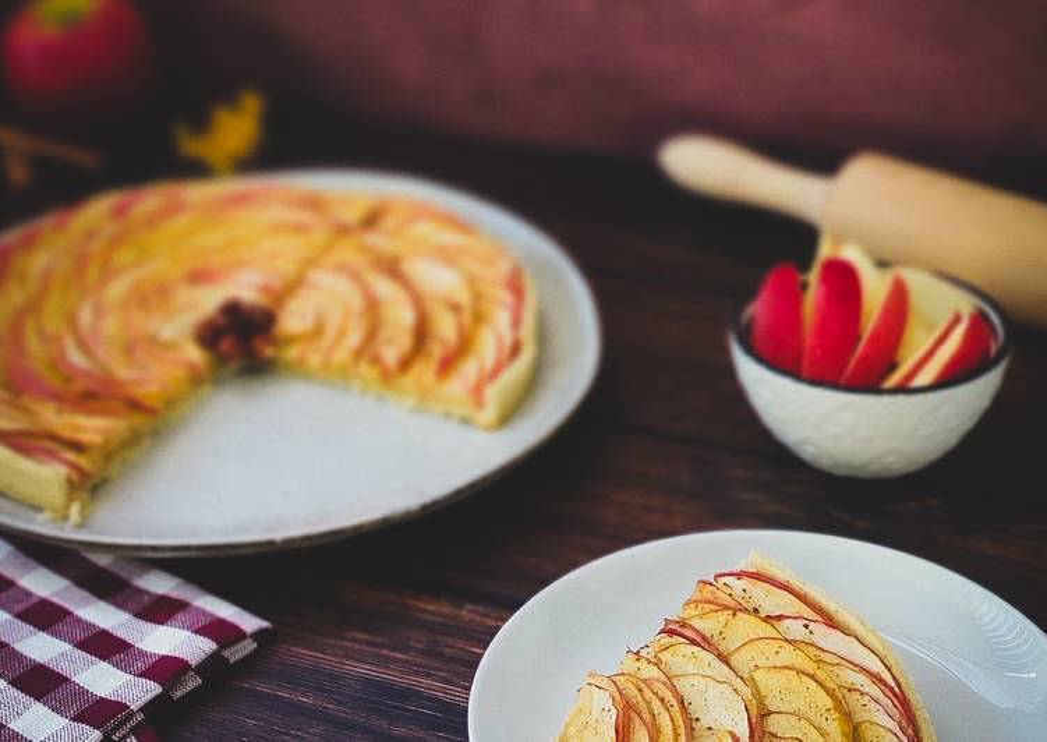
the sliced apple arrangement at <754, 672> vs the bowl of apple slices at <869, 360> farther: the bowl of apple slices
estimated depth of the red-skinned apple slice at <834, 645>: 589 mm
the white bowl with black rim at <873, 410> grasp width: 102 mm
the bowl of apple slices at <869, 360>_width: 121 mm
